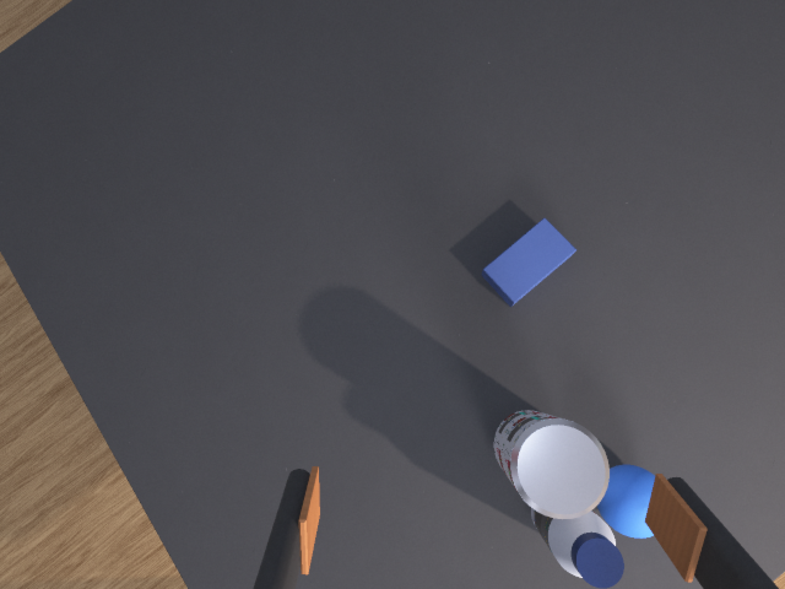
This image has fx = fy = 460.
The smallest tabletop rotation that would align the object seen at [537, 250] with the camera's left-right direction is 39 degrees.
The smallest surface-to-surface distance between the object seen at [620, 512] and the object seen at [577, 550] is 0.008 metres.
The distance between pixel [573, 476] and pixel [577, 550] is 0.047 metres.
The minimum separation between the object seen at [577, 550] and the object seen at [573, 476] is 0.006 metres.
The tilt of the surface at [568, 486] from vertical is 90 degrees.
